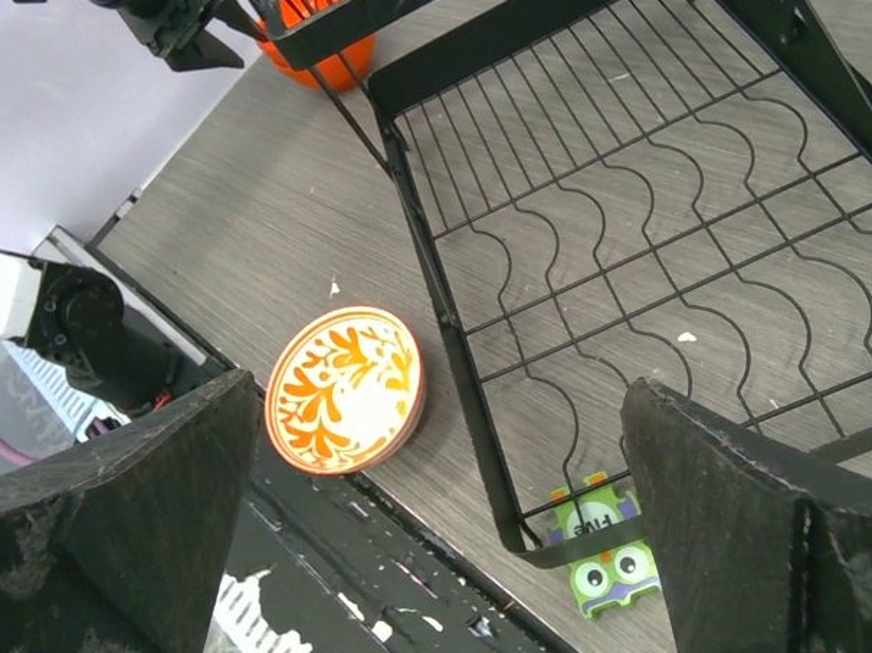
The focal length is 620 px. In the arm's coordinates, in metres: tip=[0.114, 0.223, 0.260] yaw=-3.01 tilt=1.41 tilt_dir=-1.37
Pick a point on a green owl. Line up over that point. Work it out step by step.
Green owl: pixel (613, 574)
Spot straight below the gripper: (592, 534)
Offset right in the picture ≈ 0.002 m
Offset up in the picture ≈ -0.014 m
Picture right, in the arm's axes = (cos(yaw), sin(yaw)) = (cos(-3.01), sin(-3.01)) = (-0.991, -0.131)
Picture up, in the arm's axes = (-sin(yaw), cos(yaw)) = (0.131, -0.991)
Move = offset right × picture right + offset up × picture up = 0.002 × (-0.991, -0.131) + (-0.014) × (0.131, -0.991) = (-0.004, 0.014) m
New position = tip + move = (0.114, 0.223) + (-0.004, 0.014) = (0.110, 0.237) m
Length of the move = √((-0.004)² + 0.014²) = 0.015 m
Lined up before the move (within 0.02 m)? 0.015 < 0.02, so yes
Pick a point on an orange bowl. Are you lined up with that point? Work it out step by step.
Orange bowl: pixel (346, 383)
Spot straight below the gripper: (592, 534)
Offset right in the picture ≈ -0.171 m
Offset up in the picture ≈ 0.124 m
Picture right, in the arm's axes = (cos(yaw), sin(yaw)) = (cos(-3.01), sin(-3.01)) = (-0.991, -0.131)
Picture up, in the arm's axes = (-sin(yaw), cos(yaw)) = (0.131, -0.991)
Move = offset right × picture right + offset up × picture up = -0.171 × (-0.991, -0.131) + 0.124 × (0.131, -0.991) = (0.186, -0.100) m
New position = tip + move = (0.114, 0.223) + (0.186, -0.100) = (0.300, 0.123) m
Length of the move = √(0.186² + (-0.100)²) = 0.211 m
Lined up (within 0.02 m)? 0.211 ≥ 0.02, so no
